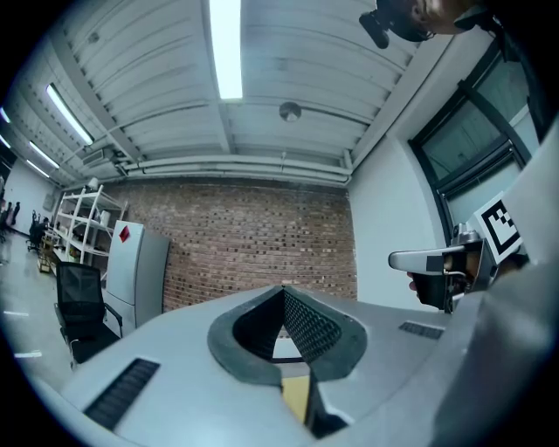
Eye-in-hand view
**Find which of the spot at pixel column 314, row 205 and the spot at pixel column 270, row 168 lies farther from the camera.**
spot at pixel column 314, row 205

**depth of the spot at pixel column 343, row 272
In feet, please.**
5.3

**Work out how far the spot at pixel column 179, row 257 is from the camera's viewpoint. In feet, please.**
4.7

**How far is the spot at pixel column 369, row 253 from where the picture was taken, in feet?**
4.8

